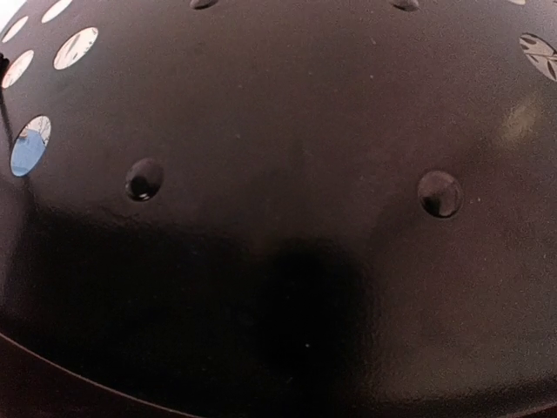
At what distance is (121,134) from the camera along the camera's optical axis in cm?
6.6

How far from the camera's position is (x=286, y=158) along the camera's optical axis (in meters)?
0.060

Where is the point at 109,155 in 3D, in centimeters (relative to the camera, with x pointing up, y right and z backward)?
(1.3, -4.3, -6.5)

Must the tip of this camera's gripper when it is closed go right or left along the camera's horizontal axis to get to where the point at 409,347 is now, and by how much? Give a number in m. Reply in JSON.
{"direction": "right", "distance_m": 0.023}

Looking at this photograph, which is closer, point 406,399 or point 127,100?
point 406,399

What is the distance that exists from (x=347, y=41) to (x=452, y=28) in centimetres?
3.7

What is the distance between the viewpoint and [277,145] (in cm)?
6.1

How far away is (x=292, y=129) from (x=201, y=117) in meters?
0.022

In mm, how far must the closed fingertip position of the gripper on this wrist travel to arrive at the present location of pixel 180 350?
52

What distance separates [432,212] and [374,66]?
3.8 centimetres

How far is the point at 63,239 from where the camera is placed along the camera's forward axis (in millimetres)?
61

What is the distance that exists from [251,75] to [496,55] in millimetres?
74

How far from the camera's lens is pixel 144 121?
6.7 centimetres

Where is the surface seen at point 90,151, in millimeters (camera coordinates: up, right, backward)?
(15, -49, -66)

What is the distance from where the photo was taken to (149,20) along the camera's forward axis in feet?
0.263

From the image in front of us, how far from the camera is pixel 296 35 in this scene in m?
0.070

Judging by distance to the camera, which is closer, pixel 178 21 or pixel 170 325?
pixel 170 325

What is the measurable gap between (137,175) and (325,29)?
0.202ft

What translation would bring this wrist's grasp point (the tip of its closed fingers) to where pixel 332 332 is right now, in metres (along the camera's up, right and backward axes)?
(0.029, 0.008, 0.043)

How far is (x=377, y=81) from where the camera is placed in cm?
6.4

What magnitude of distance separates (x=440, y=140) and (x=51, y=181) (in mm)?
99

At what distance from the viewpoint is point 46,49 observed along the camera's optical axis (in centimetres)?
8.6

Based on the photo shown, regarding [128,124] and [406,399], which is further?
[128,124]

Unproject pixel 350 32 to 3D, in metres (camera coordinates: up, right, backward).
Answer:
(0.047, 0.019, -0.069)
